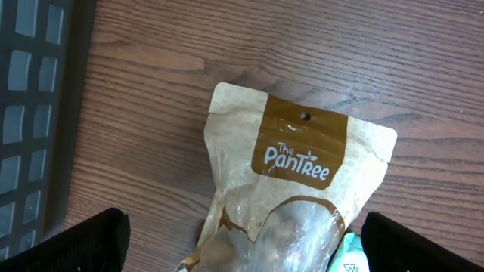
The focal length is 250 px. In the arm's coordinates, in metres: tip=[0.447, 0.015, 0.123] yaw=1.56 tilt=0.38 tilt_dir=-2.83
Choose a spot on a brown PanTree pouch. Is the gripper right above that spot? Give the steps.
Brown PanTree pouch: pixel (299, 157)
Spot straight below the gripper: (256, 172)
Offset right in the image ≈ 0.031 m
Offset up in the image ≈ 0.011 m
Image right, in the arm's axes = (cos(yaw), sin(yaw)) = (cos(1.56), sin(1.56)) = (0.011, 1.000)
Image up, in the arm's axes = (-sin(yaw), cos(yaw)) = (-1.000, 0.011)
Move = offset right × image right + offset up × image up = 0.031 × (0.011, 1.000) + 0.011 × (-1.000, 0.011) = (-0.011, 0.031) m
Target = tip + move = (0.447, 0.015) + (-0.011, 0.031) = (0.436, 0.046) m
Distance to move = √((-0.011)² + 0.031²) = 0.033 m
Lined up (within 0.02 m)? 0.033 ≥ 0.02, so no
